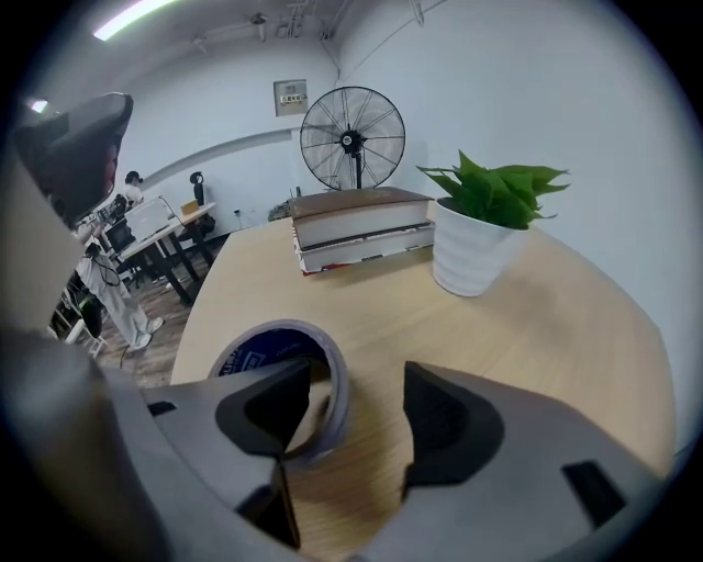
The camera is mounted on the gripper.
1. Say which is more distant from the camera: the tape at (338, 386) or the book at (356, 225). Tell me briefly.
The book.
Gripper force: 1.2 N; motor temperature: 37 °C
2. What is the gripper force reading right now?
1.2 N
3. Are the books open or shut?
They're shut.
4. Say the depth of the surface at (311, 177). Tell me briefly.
Estimated at 225 cm.
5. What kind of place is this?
It looks like an indoor workspace with white walls and desks in the background.
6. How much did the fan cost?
The photo can't tell me what the fan cost.
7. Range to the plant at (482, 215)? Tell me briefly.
Close to 15 cm.
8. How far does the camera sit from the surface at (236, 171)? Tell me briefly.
Its depth is about 181 cm.
